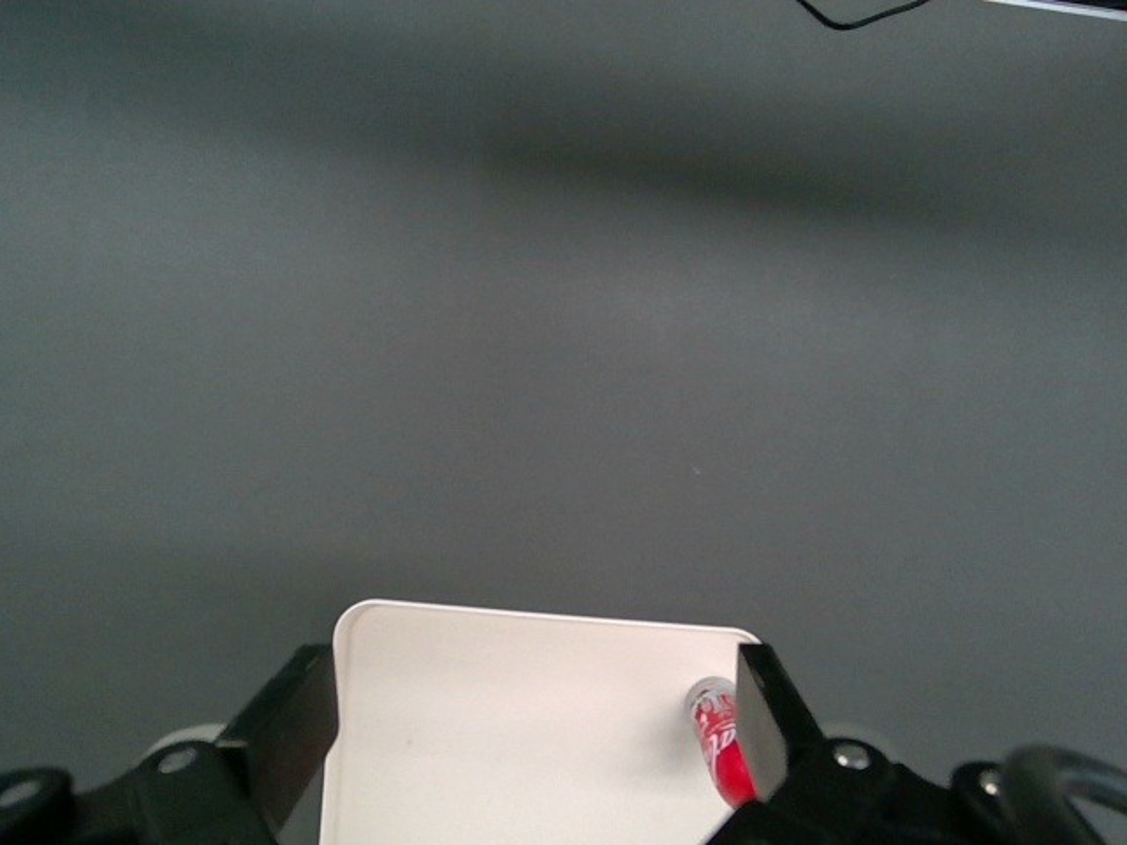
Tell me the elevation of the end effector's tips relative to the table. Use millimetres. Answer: 432 mm
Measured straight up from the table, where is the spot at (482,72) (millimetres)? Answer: 0 mm
